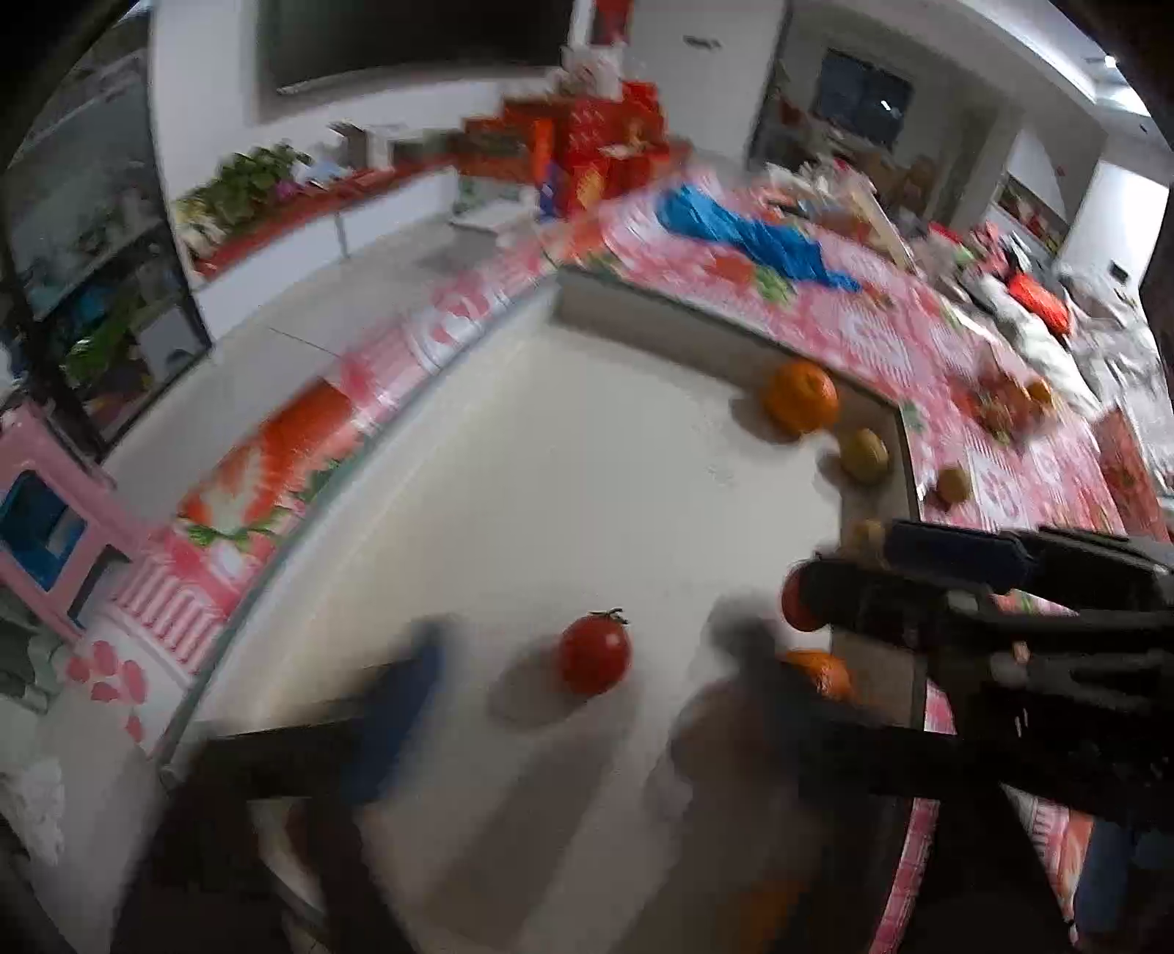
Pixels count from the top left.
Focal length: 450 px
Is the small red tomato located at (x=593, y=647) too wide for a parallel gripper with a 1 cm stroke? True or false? true
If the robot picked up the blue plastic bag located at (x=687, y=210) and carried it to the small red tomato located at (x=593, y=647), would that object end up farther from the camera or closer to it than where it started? closer
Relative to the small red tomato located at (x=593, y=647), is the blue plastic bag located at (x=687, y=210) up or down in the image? up
